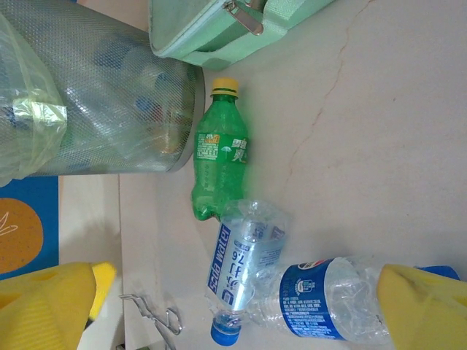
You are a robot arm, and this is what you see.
(1) Considering the location of the yellow cap at pixel (222, 85), what displacement along the camera's left/right, up/down and forward/back would the metal clip at pixel (237, 12) need to reach it? Report lengths in centimetres. Positive means right and up and forward. Return JSON.
Solution: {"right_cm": -1.5, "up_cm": -3.9, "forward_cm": 7.5}
(2) If the goal is to move the gripper away from the green bottle, is the correct sideways direction left or right? Return JSON.
Solution: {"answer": "right"}
(3) Based on the image, should the gripper go right or left to steer clear of the mint-green case at pixel (211, 34)? Return JSON.
Solution: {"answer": "right"}
(4) Should the gripper be moved down or up in the picture so that it moves toward the mint-green case at pixel (211, 34)? Return JSON.
Solution: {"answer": "up"}
(5) If the gripper were moved 60 centimetres forward, would its fingertips pass beyond the mint-green case at pixel (211, 34)? Return JSON.
Solution: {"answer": true}
